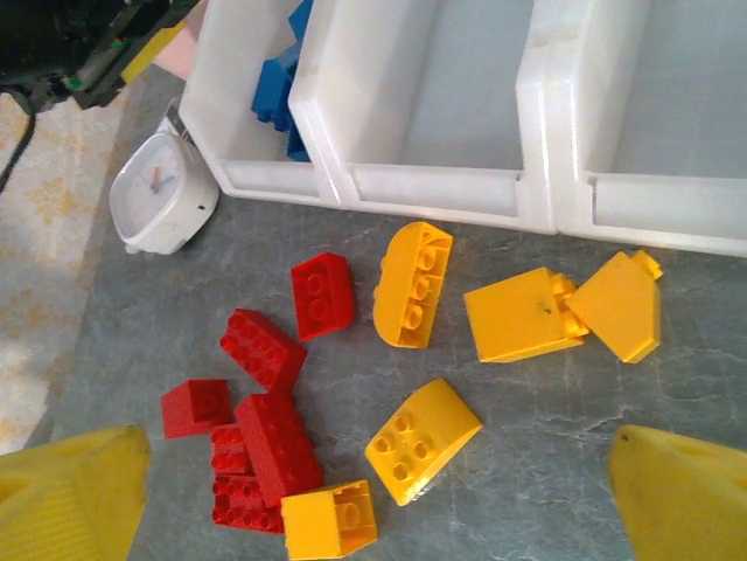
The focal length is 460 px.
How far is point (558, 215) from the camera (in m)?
0.184
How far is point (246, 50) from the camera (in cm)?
31.7
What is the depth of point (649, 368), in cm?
18.8
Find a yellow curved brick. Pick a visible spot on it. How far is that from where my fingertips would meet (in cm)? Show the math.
Where the fingertips would meet: at (380, 448), depth ≈ 9.3 cm
Yellow curved brick: at (416, 260), depth ≈ 22.9 cm
Forward = object depth − fingertip depth = 22.9 − 9.3 = 13.6 cm
Right of the fingertips ≈ 1.9 cm
Down from the fingertips ≈ -4.3 cm
Straight-line distance = √(forward² + right² + down²) = √(13.6² + 1.9² + (-4.3)²) = 14.4 cm
